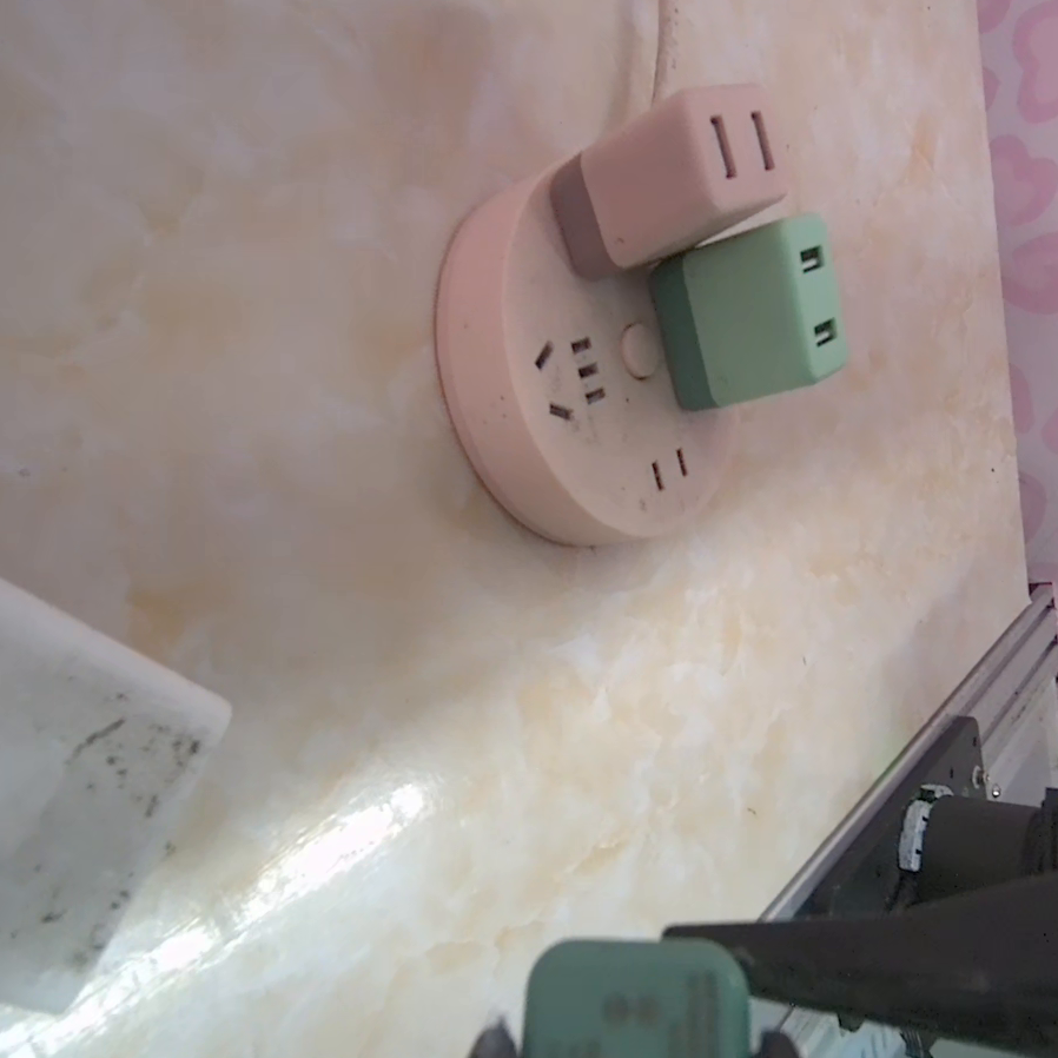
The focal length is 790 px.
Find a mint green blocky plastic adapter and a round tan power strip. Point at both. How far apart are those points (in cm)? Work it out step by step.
Mint green blocky plastic adapter: at (747, 291), depth: about 20.7 cm
Round tan power strip: at (582, 443), depth: about 21.1 cm
Gap in the image plane: about 5.7 cm
Depth gap = 21.1 - 20.7 = 0.4 cm
Straight-line distance = sqrt(gap in the image plane^2 + depth gap^2) = sqrt(5.7^2 + 0.4^2) = 5.7 cm
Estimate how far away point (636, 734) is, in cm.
27.0
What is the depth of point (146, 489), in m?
0.16
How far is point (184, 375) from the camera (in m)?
0.17
